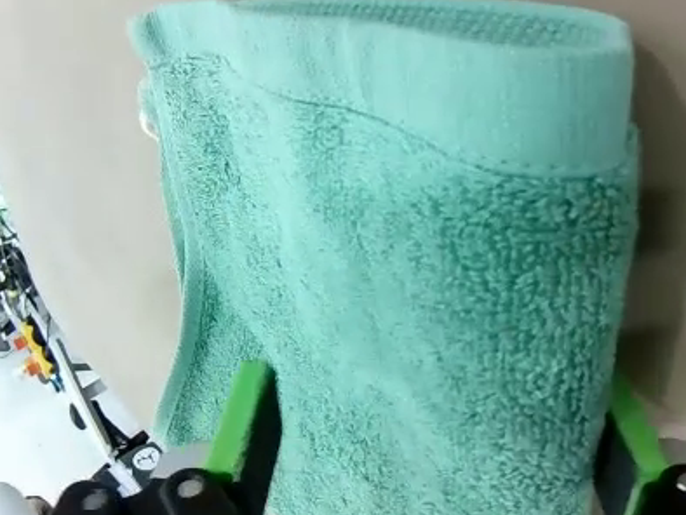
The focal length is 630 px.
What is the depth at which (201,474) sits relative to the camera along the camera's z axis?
0.109 meters

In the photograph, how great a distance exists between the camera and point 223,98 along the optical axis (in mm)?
171

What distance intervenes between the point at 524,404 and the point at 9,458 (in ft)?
10.913

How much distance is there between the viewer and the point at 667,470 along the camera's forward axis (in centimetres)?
9.9

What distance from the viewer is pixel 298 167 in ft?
0.458

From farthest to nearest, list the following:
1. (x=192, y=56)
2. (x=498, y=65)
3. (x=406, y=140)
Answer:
1. (x=192, y=56)
2. (x=406, y=140)
3. (x=498, y=65)

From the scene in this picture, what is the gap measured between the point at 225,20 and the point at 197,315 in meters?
0.116

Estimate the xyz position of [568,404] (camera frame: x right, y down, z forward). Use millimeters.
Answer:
(42, 28, 112)

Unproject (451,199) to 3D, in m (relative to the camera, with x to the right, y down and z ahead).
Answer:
(0.018, -0.010, 0.106)

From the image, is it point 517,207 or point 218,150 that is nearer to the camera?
point 517,207

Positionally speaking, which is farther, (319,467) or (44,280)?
(44,280)

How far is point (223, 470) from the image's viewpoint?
0.113m

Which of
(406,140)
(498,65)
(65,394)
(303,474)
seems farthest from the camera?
(65,394)

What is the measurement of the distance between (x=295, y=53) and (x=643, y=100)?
0.070 metres

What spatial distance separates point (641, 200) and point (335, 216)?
63 mm

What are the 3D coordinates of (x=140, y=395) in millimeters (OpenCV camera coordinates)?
(-181, 123, 535)

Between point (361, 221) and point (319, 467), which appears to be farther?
point (319, 467)

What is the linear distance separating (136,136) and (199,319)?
0.355 feet

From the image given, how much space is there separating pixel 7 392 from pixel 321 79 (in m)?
3.442

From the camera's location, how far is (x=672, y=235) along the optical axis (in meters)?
0.111

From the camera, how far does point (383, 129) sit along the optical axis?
0.115 meters

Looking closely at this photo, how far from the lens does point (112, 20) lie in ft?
0.849

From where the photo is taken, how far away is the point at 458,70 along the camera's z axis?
0.313ft
